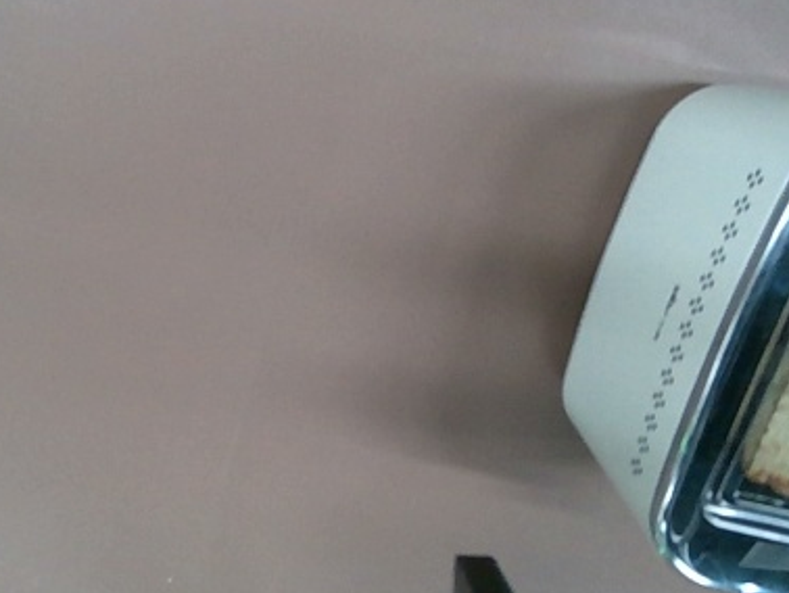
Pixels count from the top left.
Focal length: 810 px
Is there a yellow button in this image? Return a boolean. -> false
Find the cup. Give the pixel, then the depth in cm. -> The camera can't see the cup from here.
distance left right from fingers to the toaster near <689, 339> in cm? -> right 21.7 cm
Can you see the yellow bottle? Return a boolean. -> false
